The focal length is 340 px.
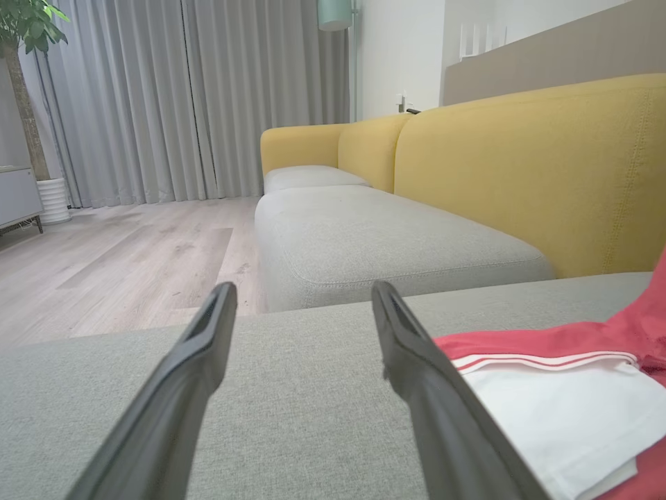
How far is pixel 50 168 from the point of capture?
2.99 metres

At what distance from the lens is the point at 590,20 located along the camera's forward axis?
99.8cm

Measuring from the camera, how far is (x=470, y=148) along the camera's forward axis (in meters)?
1.06

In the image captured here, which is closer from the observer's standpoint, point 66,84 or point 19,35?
point 19,35

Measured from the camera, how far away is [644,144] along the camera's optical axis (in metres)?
0.61

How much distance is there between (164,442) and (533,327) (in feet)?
1.26

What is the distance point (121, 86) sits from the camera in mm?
3101

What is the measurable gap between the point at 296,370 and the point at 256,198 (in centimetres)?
328.7

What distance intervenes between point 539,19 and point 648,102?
3.950 feet

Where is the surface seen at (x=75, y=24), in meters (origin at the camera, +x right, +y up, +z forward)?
(-2.349, 2.079, 2.875)

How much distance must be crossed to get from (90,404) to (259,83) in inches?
141.81

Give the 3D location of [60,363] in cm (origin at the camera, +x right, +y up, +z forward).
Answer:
(-28.6, -11.9, 31.9)

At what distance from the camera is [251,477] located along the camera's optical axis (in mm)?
197

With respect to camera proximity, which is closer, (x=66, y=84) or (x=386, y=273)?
(x=386, y=273)

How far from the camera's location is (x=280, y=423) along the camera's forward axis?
0.24 m

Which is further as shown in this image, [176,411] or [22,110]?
[22,110]

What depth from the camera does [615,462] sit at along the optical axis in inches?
7.20
